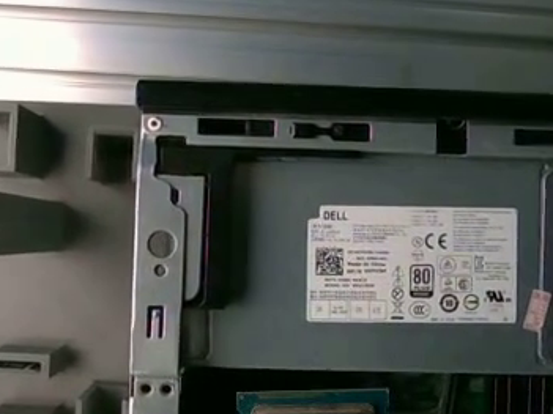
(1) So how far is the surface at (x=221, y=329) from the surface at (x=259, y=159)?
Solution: 2.5 inches
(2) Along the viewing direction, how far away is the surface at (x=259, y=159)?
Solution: It's about 9.0 inches away.
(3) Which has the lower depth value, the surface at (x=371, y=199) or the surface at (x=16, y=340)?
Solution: The surface at (x=371, y=199) is nearer the lens.
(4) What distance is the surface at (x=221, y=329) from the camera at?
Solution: 8.9 inches, roughly.
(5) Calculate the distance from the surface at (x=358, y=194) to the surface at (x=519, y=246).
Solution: About 2.5 inches apart.
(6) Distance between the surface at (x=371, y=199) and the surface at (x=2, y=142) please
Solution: 10.0 inches
